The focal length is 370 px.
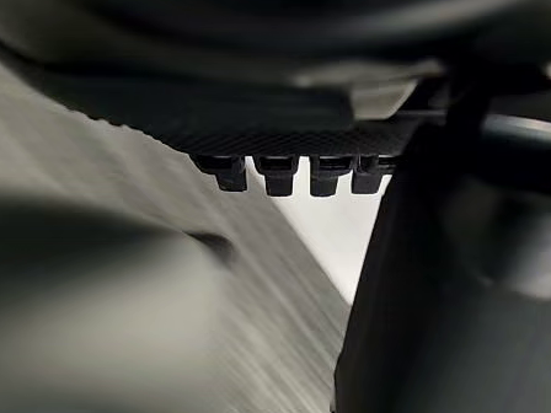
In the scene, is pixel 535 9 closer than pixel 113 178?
Yes

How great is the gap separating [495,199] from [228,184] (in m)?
0.11

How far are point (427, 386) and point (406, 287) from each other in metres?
0.01

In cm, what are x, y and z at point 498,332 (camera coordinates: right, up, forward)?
(2.8, -1.6, 4.3)

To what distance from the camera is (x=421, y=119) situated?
0.186 ft

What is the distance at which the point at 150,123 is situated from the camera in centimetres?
6.9

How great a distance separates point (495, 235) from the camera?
1.65 inches

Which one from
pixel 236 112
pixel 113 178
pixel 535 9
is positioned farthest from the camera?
pixel 113 178

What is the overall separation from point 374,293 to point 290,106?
1.30 inches

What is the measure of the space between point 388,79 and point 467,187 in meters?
0.02

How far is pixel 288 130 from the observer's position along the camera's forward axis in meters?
0.07

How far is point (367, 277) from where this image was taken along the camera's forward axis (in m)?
0.07

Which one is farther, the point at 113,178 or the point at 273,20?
the point at 113,178

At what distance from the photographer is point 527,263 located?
0.04 m

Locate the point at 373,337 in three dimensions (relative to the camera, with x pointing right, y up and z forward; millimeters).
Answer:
(17, -23, 60)

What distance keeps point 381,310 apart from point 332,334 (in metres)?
0.69

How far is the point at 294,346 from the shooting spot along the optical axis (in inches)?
26.53

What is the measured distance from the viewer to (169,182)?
62.0cm

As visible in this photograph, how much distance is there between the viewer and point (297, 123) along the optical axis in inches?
2.38

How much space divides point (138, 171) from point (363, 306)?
1.952 ft

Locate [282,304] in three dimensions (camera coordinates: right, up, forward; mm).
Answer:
(13, -182, 666)

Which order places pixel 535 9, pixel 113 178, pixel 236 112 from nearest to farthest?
pixel 535 9
pixel 236 112
pixel 113 178
